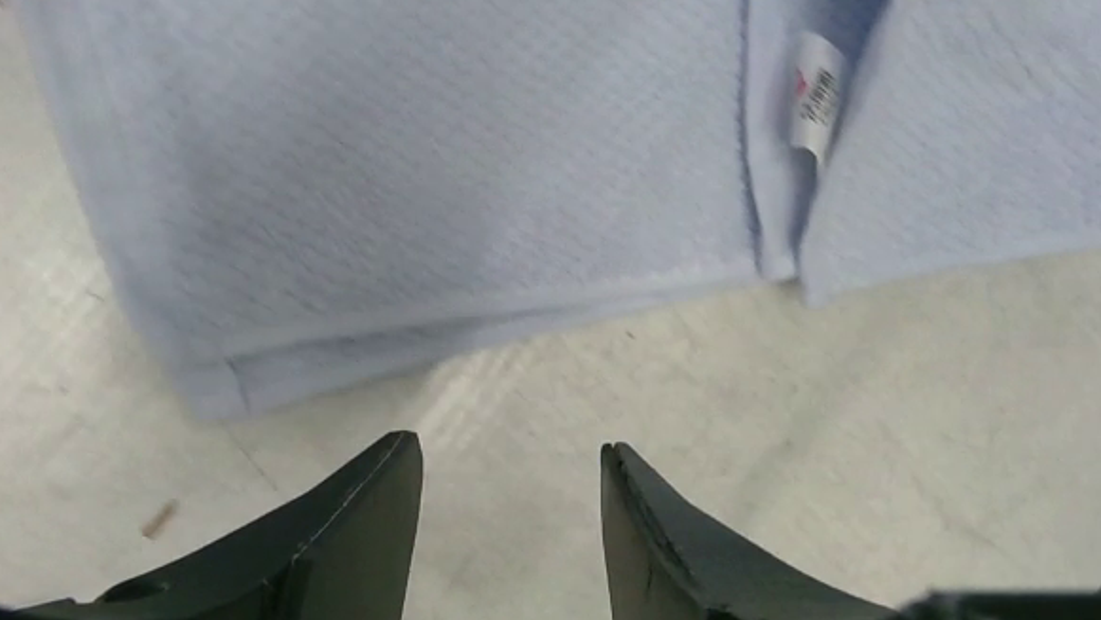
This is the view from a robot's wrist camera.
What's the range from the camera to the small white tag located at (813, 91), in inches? about 8.7 in
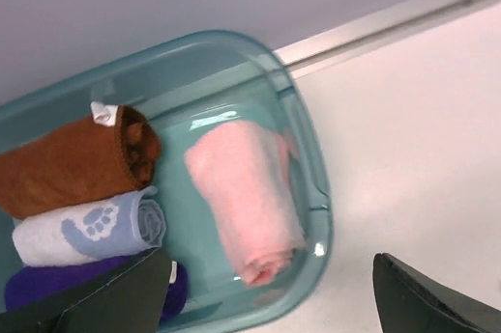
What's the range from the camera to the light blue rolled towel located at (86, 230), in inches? about 13.4 in
